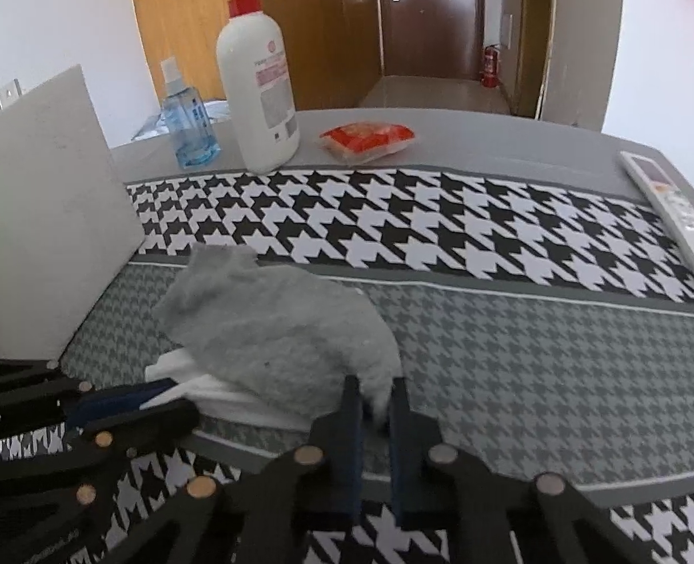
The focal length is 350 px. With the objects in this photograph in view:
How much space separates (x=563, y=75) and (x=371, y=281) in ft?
5.549

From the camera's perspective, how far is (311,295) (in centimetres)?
17.6

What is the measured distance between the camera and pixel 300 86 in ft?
5.052

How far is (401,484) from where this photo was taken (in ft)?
0.230

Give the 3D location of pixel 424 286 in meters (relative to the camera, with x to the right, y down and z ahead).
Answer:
(0.042, 0.002, 0.187)

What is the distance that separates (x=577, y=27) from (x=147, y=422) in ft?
5.640

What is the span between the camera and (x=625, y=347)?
14.1 cm

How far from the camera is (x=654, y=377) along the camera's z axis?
12.4 centimetres

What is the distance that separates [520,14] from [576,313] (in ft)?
9.008

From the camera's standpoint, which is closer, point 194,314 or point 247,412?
point 247,412

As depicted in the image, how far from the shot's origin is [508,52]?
2267 millimetres

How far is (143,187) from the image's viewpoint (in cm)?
34.2

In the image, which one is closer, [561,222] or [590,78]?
[561,222]

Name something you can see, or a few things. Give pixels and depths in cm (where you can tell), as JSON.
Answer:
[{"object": "remote", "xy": [675, 218]}, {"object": "gray sock", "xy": [287, 340], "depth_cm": 15.5}]

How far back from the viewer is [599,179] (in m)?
0.252

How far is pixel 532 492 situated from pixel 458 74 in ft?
12.648

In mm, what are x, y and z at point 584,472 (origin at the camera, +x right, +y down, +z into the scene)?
(98, 80, 105)

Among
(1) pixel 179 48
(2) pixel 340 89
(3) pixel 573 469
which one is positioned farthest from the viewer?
(2) pixel 340 89
